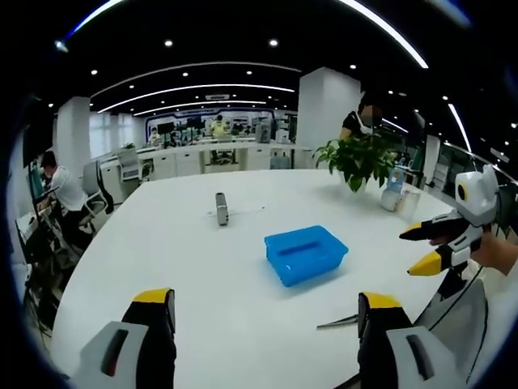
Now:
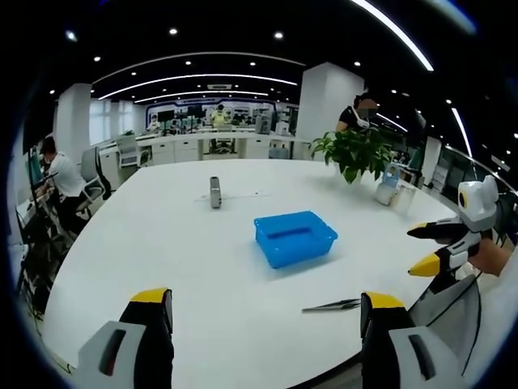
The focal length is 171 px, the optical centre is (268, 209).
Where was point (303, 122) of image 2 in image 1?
[302, 129]
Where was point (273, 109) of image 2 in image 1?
[272, 116]
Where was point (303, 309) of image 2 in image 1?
[317, 326]
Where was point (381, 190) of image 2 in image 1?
[386, 197]
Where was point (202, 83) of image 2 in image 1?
[200, 94]
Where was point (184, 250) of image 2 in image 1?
[194, 271]
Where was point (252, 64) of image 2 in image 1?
[249, 73]
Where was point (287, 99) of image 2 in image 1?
[285, 106]
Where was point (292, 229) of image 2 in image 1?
[302, 245]
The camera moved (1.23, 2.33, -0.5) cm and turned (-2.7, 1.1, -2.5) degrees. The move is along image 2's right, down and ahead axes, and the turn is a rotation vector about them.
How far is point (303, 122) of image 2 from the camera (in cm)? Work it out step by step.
Same point in image 1: (302, 129)
Lens distortion: too large to triangulate
Estimated depth ≈ 335.3 cm
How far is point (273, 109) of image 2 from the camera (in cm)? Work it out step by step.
Same point in image 1: (272, 116)
Lens distortion: too large to triangulate
Estimated depth ≈ 506.1 cm
